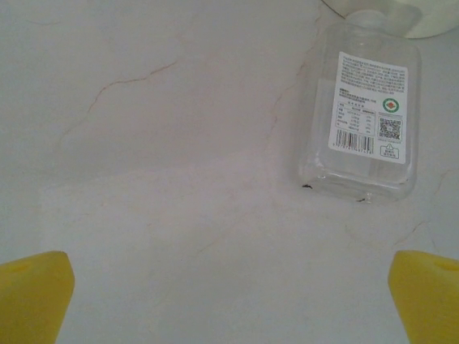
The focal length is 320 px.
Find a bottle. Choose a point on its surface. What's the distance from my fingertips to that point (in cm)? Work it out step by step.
Where the fingertips would meet: pixel (231, 267), depth ≈ 9.4 cm
Bottle: pixel (359, 151), depth ≈ 23.7 cm
Ahead = object depth − fingertip depth = 23.7 − 9.4 = 14.3 cm
Right of the fingertips ≈ 9.8 cm
Down from the fingertips ≈ -3.3 cm
Total distance = √(ahead² + right² + down²) = √(14.3² + 9.8² + (-3.3)²) = 17.6 cm
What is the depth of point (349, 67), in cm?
25.6
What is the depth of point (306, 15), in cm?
32.6
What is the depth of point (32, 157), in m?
0.265
